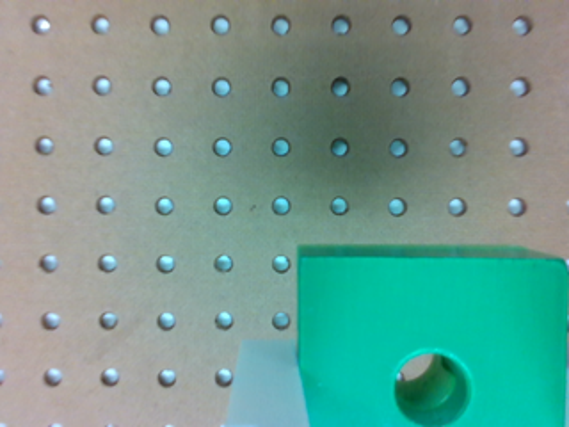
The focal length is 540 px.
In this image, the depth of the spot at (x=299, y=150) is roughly 22.7 centimeters.
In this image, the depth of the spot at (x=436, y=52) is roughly 22.5 centimeters.
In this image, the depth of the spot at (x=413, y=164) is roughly 22.8 centimeters.
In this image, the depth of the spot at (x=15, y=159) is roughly 22.8 centimeters.
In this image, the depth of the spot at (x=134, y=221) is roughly 23.0 centimeters.
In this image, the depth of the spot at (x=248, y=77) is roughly 22.5 centimeters.
